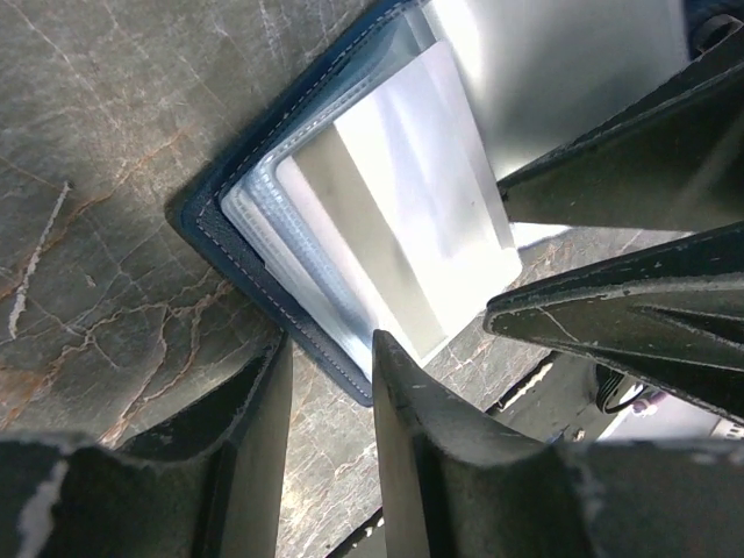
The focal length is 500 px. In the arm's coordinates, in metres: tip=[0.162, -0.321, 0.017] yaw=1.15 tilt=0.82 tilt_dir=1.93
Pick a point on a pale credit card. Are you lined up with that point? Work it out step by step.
Pale credit card: pixel (417, 222)
Where the gripper would land if lowered vertically: (329, 343)
Error right in the image ≈ 0.024 m
Error up in the image ≈ 0.035 m
Image right, in the arm's axes = (cos(yaw), sin(yaw)) = (cos(1.15), sin(1.15)) = (0.408, 0.913)
Image up, in the arm's axes = (-sin(yaw), cos(yaw)) = (-0.913, 0.408)
Move = error right * image right + error up * image up = 0.024 * (0.408, 0.913) + 0.035 * (-0.913, 0.408) = (-0.022, 0.036) m
Goal = tip + move = (0.162, -0.321) + (-0.022, 0.036) = (0.140, -0.285) m
Distance to move = sqrt((-0.022)^2 + 0.036^2) = 0.042 m
Lined up (within 0.02 m)? 0.042 >= 0.02, so no
